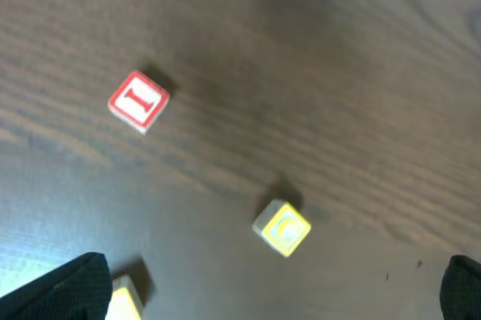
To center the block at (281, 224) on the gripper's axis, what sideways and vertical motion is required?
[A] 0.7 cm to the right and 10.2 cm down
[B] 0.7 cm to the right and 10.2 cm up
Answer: A
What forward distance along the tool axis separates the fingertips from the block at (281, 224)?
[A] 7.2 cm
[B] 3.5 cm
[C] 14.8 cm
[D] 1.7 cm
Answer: C
